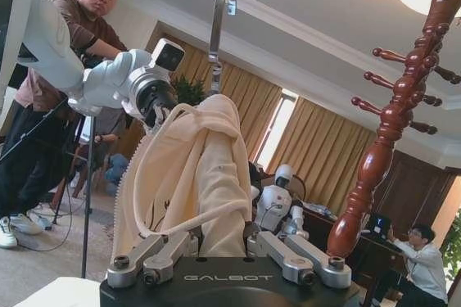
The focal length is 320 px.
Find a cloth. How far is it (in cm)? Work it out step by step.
Pixel: (424, 264)
Edge pixels: (409, 276), (442, 261)
Size in pixels = √((442 - 409)² + (276 - 261)²) = 36 px
Real size ≈ 35.9 cm
Distance from the camera = focal length × real size / size in pixels = 320 × 35.9 / 36 = 319.1 cm
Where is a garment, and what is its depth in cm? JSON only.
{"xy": [415, 298], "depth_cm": 323.2}
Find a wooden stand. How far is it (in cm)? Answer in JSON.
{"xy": [421, 60], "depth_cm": 93.1}
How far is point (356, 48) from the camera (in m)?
3.572
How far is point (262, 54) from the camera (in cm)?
461.5
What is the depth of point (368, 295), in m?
3.464
